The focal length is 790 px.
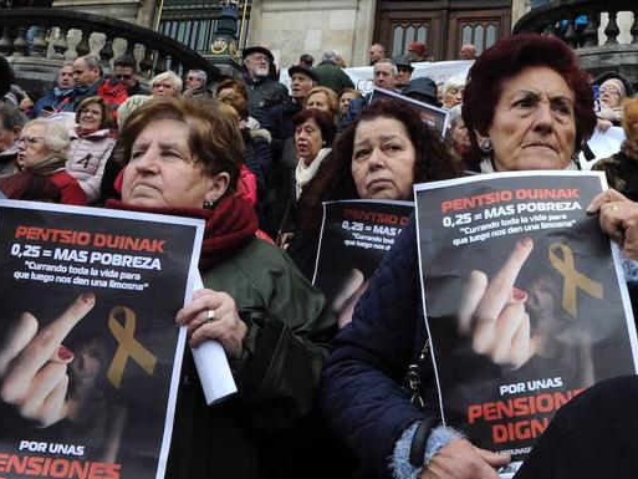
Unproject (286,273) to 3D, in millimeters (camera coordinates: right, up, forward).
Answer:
(-108, -112, 2631)

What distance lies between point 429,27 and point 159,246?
638 inches

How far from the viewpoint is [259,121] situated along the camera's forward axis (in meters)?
9.24

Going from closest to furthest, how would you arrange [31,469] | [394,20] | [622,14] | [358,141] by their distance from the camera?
[31,469]
[358,141]
[622,14]
[394,20]

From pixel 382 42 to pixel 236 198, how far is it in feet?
50.7

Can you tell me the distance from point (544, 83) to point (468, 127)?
0.94 feet

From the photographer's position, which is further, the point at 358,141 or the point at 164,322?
the point at 358,141

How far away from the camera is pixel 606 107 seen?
26.2 feet

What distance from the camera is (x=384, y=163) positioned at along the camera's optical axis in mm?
3593

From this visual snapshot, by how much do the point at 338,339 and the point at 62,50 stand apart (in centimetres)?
1312

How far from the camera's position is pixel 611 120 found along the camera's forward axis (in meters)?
7.67

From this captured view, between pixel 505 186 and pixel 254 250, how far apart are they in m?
0.95

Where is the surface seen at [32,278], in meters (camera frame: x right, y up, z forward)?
(-0.76, -0.10, 2.10)

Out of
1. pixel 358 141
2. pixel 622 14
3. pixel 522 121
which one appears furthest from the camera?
pixel 622 14

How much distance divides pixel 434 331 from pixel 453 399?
0.58 ft

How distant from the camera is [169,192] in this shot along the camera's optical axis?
258cm

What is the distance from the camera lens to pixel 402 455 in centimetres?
184

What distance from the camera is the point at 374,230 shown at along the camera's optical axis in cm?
331

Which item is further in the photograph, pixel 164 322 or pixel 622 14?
pixel 622 14

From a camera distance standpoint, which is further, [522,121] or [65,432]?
[522,121]

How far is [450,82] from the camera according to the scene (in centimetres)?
883

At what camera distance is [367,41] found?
1704cm

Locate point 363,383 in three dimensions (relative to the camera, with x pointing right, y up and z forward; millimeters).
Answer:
(119, -385, 2109)
